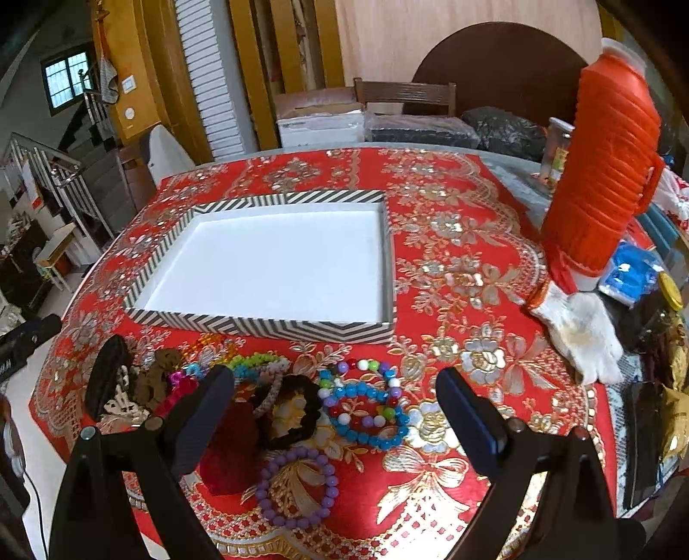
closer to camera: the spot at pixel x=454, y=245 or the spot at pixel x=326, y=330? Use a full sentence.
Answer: Of the spot at pixel x=454, y=245 and the spot at pixel x=326, y=330, nearest the camera position is the spot at pixel x=326, y=330.
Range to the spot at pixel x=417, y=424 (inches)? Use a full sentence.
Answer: The photo places the spot at pixel x=417, y=424 at a depth of 7.4 inches.
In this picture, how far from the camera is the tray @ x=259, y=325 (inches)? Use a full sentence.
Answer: Seen from the camera, the tray @ x=259, y=325 lies at a depth of 9.3 inches.
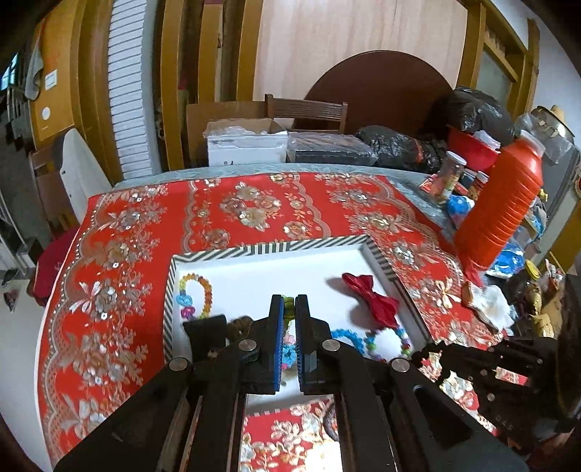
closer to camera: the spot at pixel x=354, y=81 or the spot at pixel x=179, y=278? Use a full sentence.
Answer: Of the spot at pixel x=354, y=81 and the spot at pixel x=179, y=278, nearest the camera position is the spot at pixel x=179, y=278.
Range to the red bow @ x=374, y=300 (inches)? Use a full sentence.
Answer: The photo places the red bow @ x=374, y=300 at a depth of 11.7 inches.
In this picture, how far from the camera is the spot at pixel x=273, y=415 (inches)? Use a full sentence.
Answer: Seen from the camera, the spot at pixel x=273, y=415 lies at a depth of 7.7 inches.
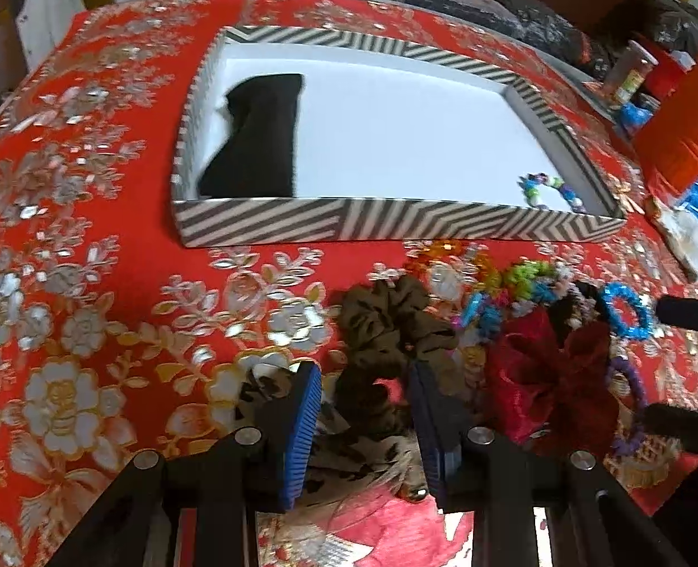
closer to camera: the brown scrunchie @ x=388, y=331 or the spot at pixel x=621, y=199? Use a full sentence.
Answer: Of the brown scrunchie @ x=388, y=331 and the spot at pixel x=621, y=199, nearest the camera position is the brown scrunchie @ x=388, y=331.
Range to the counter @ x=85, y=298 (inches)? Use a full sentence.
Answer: The photo places the counter @ x=85, y=298 at a depth of 5.6 inches.
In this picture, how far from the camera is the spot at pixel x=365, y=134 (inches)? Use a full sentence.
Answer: Seen from the camera, the spot at pixel x=365, y=134 lies at a depth of 9.4 inches.
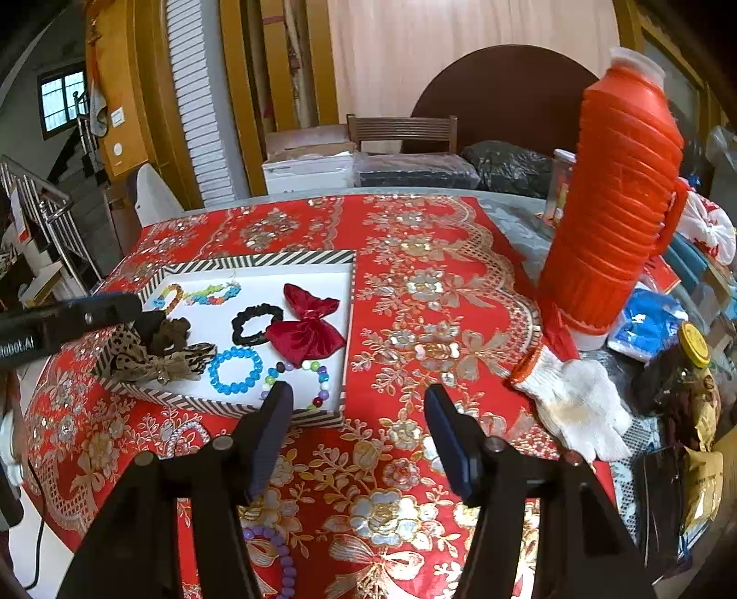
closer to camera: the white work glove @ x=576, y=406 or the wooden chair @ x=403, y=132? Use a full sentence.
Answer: Of the white work glove @ x=576, y=406 and the wooden chair @ x=403, y=132, nearest the camera position is the white work glove.
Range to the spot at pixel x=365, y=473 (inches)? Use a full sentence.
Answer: The photo places the spot at pixel x=365, y=473 at a depth of 7.9 inches.
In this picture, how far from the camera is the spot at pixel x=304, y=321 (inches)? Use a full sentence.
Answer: Seen from the camera, the spot at pixel x=304, y=321 lies at a depth of 11.5 inches.
